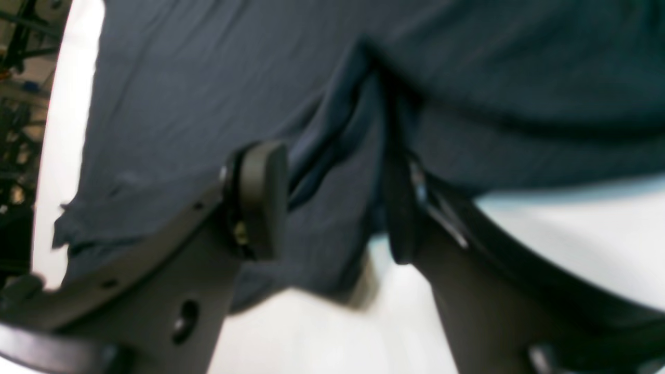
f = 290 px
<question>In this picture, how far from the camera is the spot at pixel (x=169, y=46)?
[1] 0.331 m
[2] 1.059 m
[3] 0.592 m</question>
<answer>1</answer>
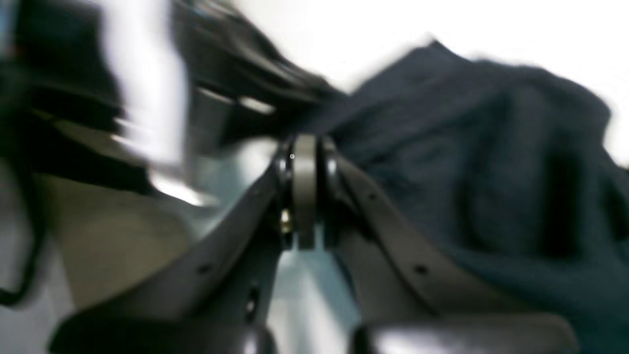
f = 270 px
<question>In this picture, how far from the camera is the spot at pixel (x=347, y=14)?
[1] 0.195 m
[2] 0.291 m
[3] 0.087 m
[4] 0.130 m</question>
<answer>1</answer>
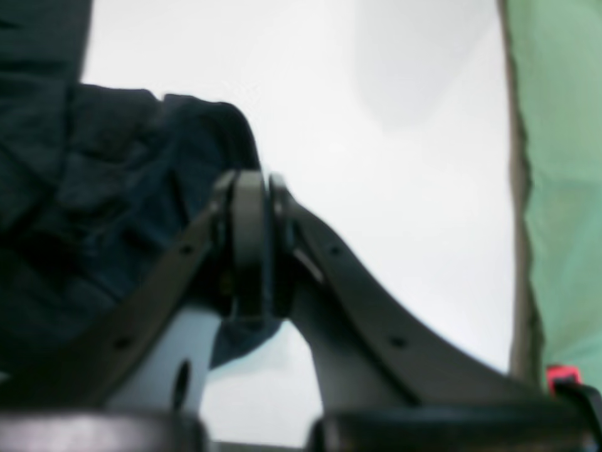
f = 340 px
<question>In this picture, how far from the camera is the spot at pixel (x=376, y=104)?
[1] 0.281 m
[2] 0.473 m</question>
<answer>1</answer>
